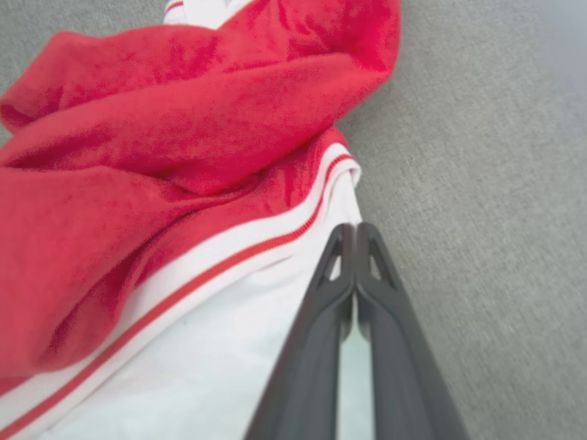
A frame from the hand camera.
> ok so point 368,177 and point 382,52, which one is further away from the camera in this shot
Point 368,177.
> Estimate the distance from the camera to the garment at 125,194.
5 in.
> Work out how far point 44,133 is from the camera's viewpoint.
5 in.
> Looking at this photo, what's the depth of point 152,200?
5 in.
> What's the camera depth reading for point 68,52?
5 in.
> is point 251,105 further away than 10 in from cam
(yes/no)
No.
